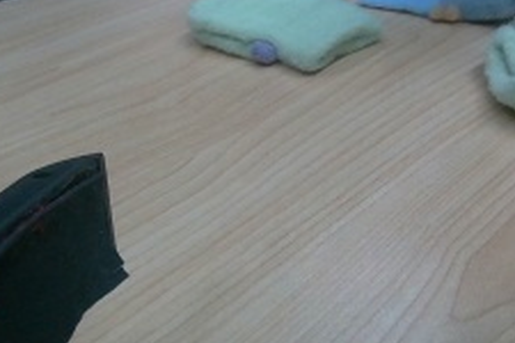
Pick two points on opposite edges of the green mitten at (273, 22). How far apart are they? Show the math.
Physical size ≈ 11.7 cm
Endpoints: (190, 7), (374, 42)
Size in the image = √((374 − 190)² + (42 − 7)²) = 187 px
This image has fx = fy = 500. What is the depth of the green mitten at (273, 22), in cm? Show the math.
Distance from the camera = focal length × physical size / size in the image = 500 × 11.7 / 187 = 31.3 cm
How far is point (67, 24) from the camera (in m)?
0.377
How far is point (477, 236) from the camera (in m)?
0.168
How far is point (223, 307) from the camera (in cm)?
15.6
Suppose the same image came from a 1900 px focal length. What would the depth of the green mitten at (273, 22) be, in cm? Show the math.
Distance from the camera = focal length × physical size / size in the image = 1900 × 11.7 / 187 = 118.9 cm
